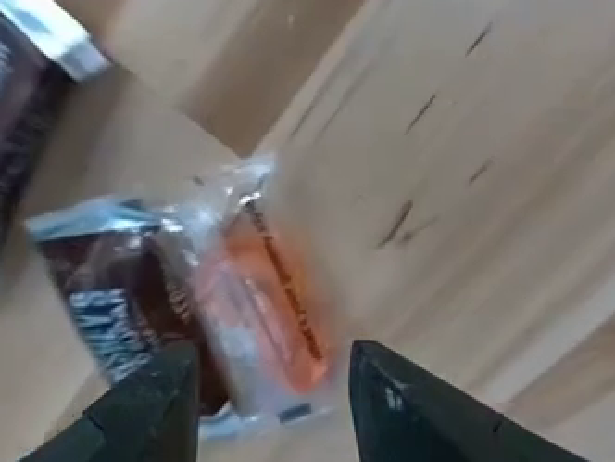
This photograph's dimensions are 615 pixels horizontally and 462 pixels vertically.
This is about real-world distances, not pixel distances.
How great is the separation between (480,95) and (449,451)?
9.0 centimetres

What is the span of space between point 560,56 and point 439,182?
0.035 metres

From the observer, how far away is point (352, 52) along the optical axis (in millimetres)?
138

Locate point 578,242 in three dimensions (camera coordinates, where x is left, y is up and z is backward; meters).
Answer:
(-0.061, -0.003, -0.145)

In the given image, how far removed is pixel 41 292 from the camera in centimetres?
16.5

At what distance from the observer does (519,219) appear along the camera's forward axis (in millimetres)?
145

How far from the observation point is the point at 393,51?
13.7 cm

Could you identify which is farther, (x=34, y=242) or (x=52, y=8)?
(x=34, y=242)

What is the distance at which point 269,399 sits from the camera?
0.162 metres

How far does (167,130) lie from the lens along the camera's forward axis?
14.8 cm

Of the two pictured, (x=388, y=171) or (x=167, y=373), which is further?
(x=388, y=171)

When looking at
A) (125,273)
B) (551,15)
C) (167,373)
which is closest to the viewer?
(167,373)

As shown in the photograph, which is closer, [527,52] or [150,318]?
[527,52]

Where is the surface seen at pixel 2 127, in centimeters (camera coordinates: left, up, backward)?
(7.6, 2.6, -14.2)

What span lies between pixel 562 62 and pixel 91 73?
0.105m

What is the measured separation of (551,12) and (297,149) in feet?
0.194

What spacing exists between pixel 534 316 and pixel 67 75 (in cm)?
12.6

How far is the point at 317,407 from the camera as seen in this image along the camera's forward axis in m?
0.163

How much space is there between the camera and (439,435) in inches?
2.85

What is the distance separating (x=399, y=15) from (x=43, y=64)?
82mm

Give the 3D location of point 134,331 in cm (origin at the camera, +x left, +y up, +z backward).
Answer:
(4.7, -2.7, -15.8)

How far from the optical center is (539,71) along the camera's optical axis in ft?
0.445

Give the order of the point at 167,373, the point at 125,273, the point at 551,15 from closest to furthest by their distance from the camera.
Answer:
the point at 167,373
the point at 551,15
the point at 125,273
